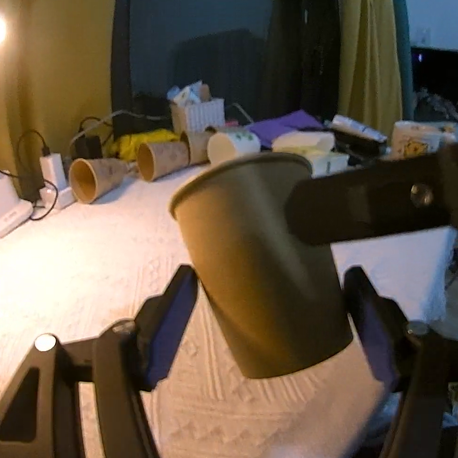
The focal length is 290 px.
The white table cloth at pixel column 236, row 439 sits 12.1 cm from the camera.
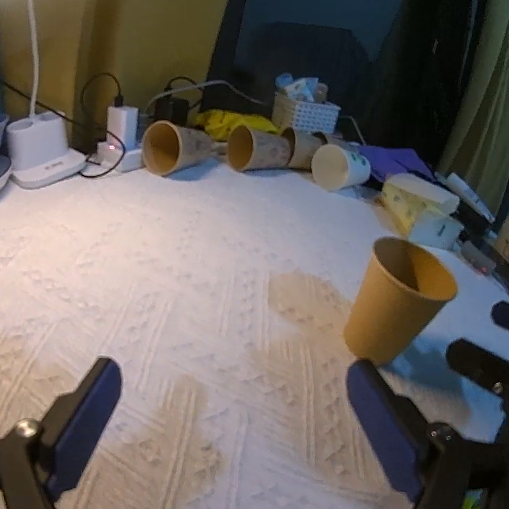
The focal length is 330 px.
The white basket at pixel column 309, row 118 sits 51.2 cm from the camera.
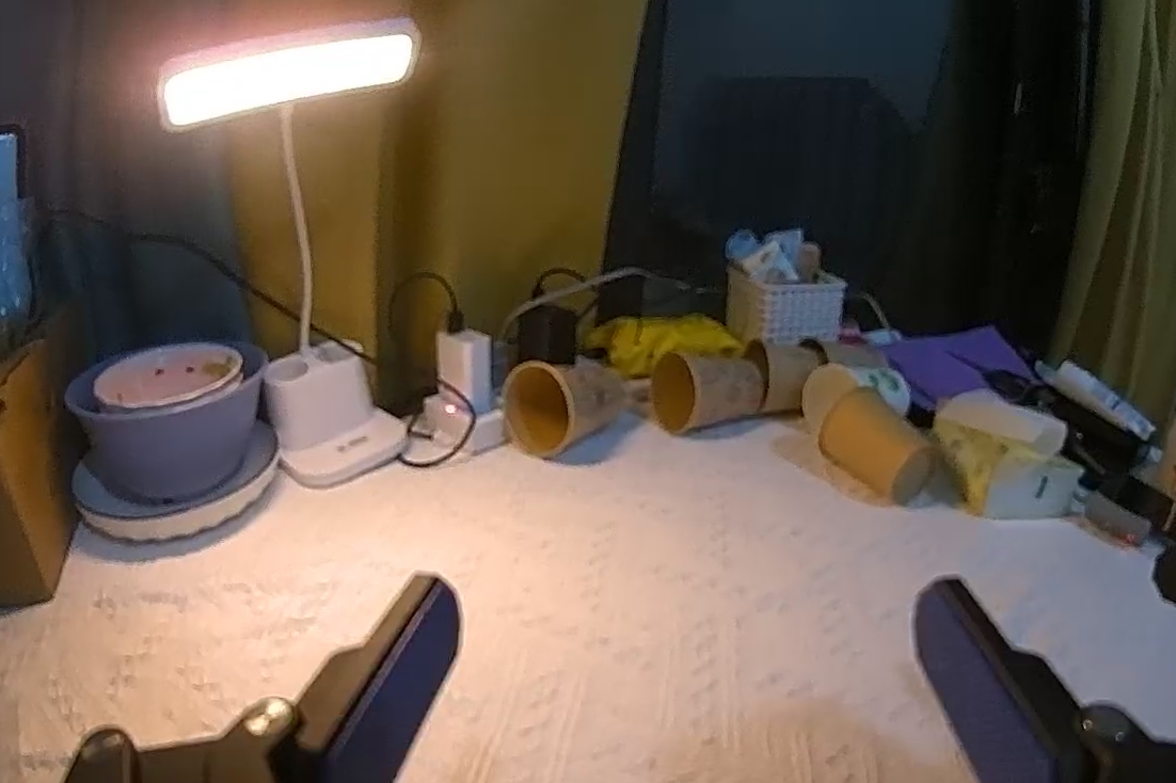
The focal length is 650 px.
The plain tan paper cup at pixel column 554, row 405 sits 52.1 cm from the camera.
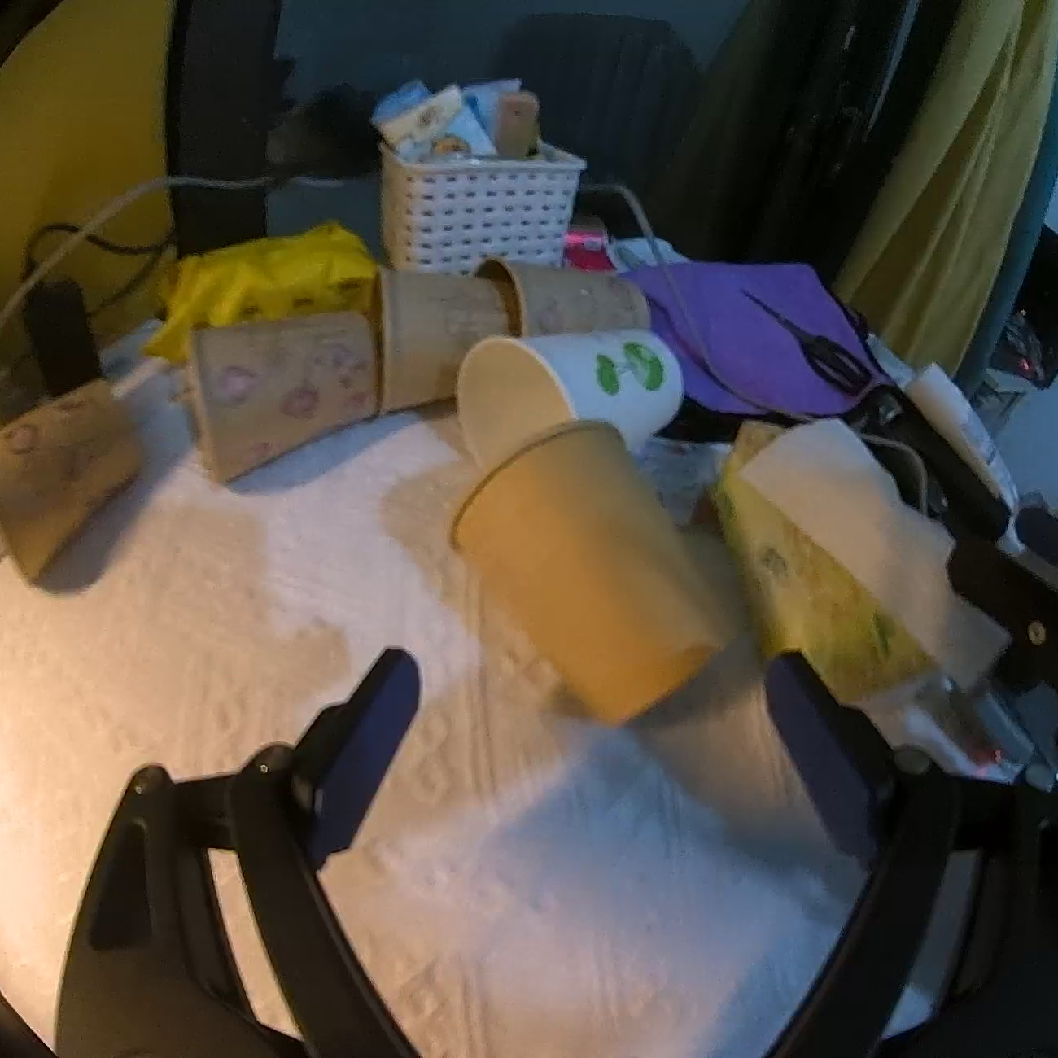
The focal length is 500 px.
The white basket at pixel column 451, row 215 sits 20.7 cm from the camera.
